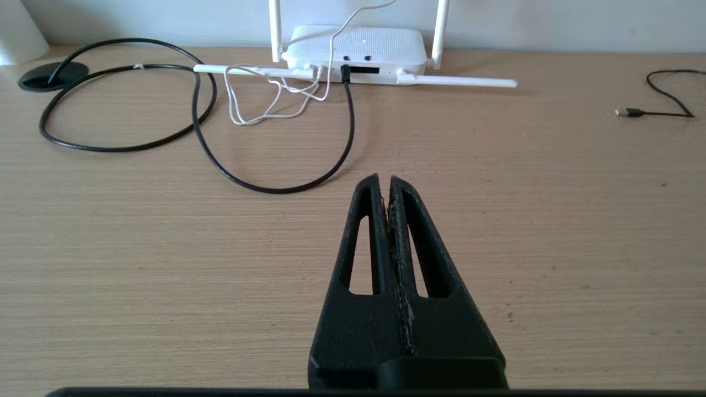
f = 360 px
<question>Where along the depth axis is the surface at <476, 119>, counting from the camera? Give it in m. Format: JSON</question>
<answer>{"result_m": 0.475}</answer>
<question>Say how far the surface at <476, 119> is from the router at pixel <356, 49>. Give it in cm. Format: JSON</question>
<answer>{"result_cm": 20.4}</answer>
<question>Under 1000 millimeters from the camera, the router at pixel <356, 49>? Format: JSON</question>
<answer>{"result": true}</answer>
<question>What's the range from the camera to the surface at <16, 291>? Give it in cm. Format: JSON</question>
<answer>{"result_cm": 29.4}</answer>
